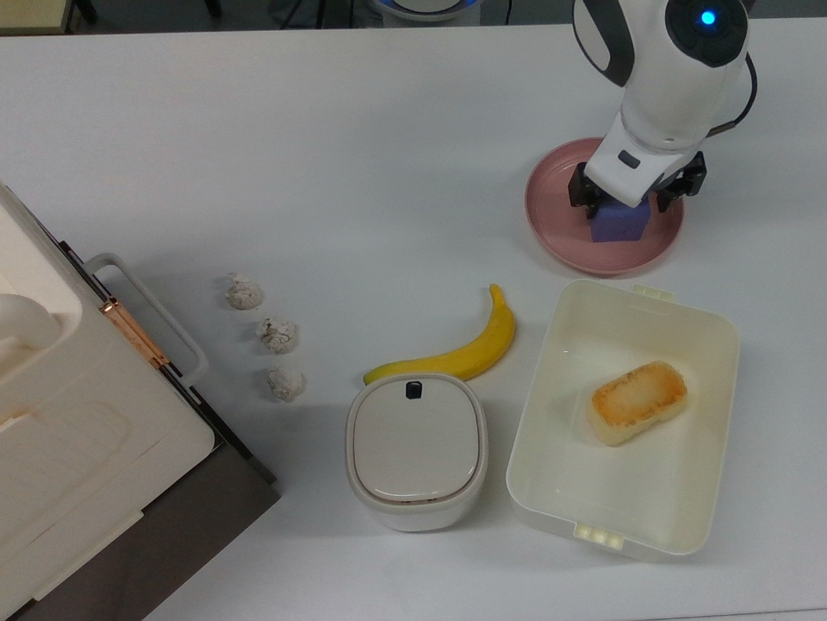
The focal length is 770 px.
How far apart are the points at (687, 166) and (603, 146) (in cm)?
15.3
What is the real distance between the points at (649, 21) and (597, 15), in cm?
6.1
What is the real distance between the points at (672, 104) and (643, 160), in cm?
8.5
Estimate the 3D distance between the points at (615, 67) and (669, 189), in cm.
22.7
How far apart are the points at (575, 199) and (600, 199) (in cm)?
2.9
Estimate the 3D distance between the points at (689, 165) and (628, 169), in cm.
14.7
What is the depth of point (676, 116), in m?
0.670
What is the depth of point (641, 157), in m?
0.735
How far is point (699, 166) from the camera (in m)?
0.849
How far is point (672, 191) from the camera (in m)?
0.883
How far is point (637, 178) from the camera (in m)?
0.735
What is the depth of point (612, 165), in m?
0.740
